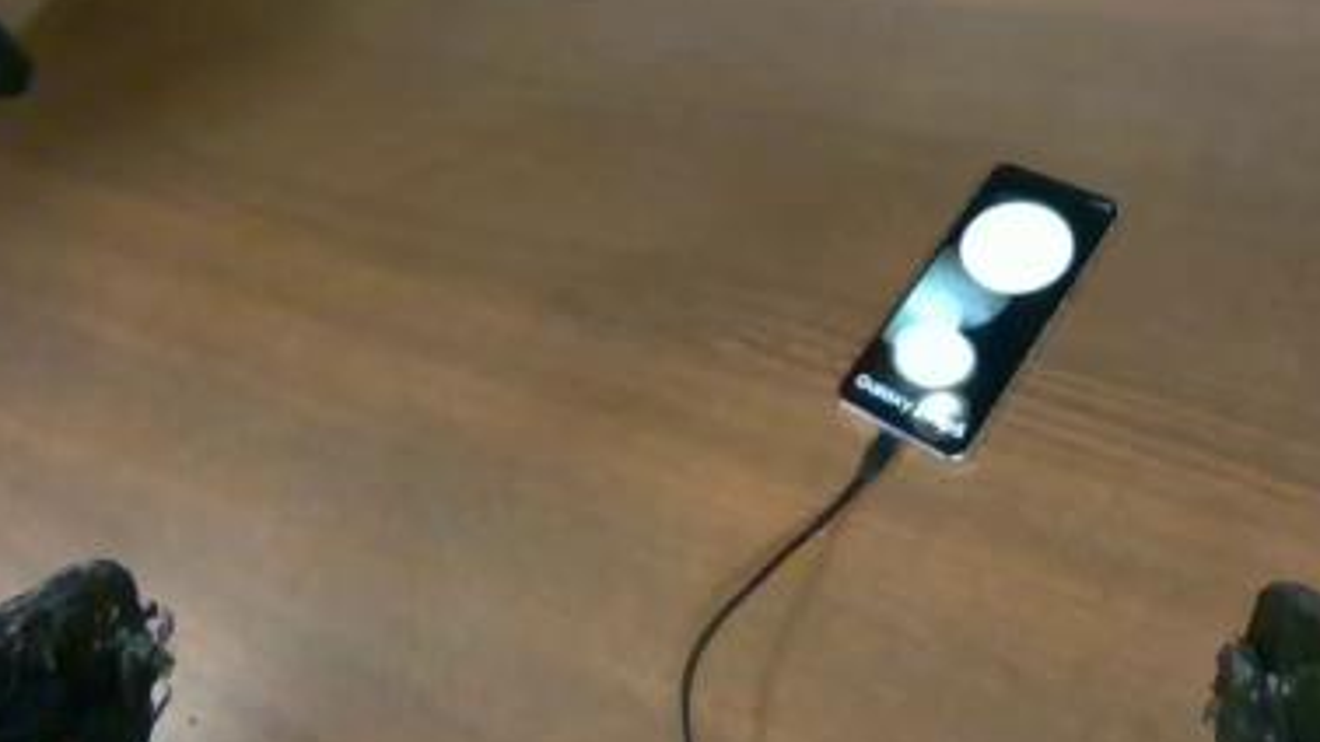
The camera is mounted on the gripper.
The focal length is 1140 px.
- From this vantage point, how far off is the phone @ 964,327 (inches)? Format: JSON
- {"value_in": 22.2}
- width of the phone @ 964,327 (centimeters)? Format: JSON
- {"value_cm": 6.7}
